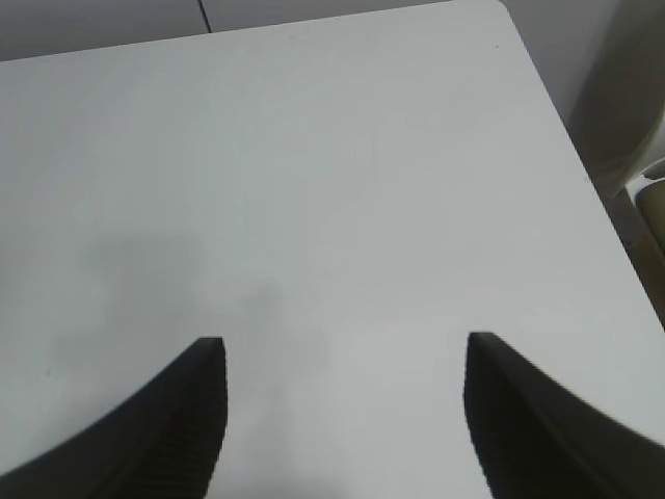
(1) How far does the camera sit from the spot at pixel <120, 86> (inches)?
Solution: That's 23.1 in.
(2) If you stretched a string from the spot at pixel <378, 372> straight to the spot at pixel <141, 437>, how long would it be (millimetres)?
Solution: Close to 322 mm.
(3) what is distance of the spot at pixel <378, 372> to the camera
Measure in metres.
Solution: I'd estimate 0.384 m.
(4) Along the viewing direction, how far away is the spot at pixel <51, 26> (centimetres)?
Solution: It's roughly 66.9 cm from the lens.
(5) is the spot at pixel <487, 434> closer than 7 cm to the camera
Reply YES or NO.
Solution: NO.
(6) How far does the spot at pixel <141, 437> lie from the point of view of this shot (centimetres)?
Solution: It's 7.7 cm away.
